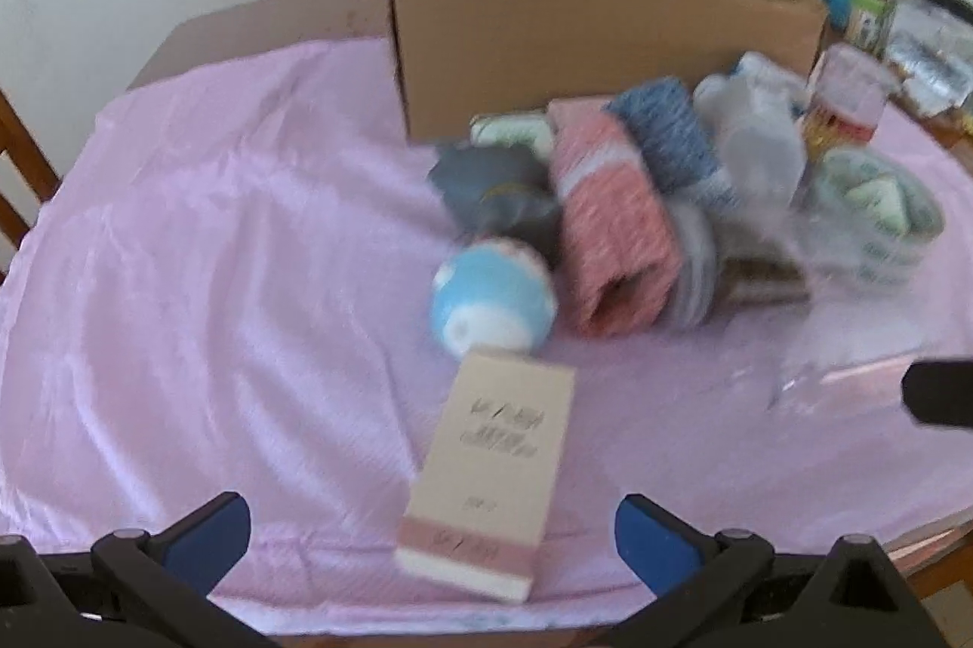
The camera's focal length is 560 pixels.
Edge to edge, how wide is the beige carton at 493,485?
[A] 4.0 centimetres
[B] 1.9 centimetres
A
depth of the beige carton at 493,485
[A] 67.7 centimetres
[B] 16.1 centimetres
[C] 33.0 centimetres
B
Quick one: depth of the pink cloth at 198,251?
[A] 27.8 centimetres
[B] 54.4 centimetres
A
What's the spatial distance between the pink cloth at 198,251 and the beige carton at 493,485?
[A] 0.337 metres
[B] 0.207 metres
B
